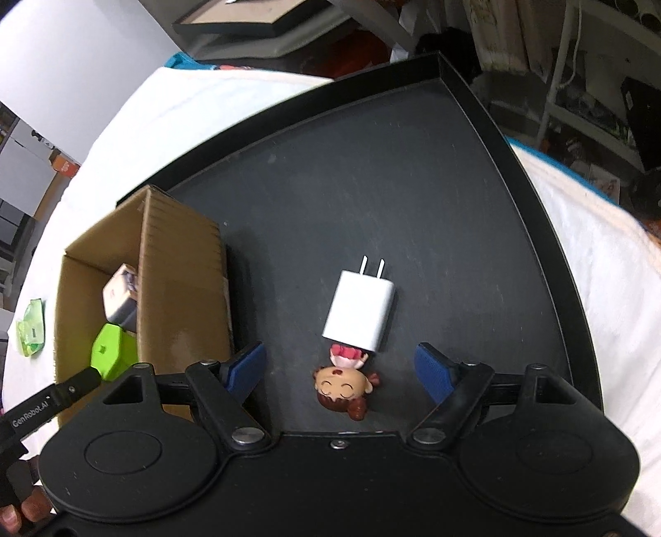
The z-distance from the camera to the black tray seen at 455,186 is 216 mm.
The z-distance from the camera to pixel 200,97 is 378 mm.
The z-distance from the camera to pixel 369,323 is 189 mm.
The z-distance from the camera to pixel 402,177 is 230 mm.
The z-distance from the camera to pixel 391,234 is 220 mm.
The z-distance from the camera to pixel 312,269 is 231 mm.
